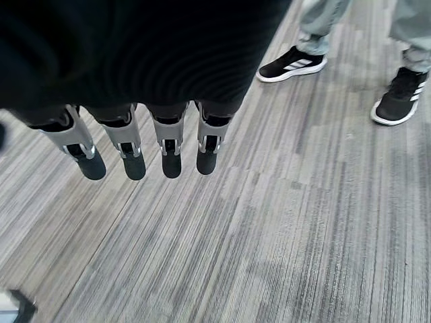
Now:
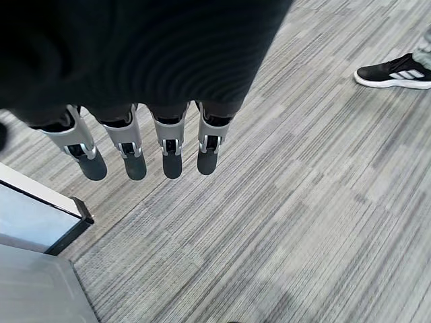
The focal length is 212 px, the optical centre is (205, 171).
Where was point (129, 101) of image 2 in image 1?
on the gripper
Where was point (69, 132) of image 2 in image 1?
on the gripper
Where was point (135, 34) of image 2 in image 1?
on the gripper
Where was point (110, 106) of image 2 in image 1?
on the gripper
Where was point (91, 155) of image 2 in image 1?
on the gripper
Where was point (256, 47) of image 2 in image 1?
on the gripper
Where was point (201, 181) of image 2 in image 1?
[148, 219]
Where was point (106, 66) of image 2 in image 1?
on the gripper
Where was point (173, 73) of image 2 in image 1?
on the gripper
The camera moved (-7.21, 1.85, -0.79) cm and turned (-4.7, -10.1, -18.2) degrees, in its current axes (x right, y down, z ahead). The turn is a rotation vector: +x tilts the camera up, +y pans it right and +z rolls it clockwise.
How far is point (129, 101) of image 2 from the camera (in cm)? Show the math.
Same point in image 1: it moves with the camera, so can't triangulate
Estimated depth: about 6.3 cm
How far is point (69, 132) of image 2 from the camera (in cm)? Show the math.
Same point in image 1: it moves with the camera, so can't triangulate
Estimated depth: about 9.8 cm
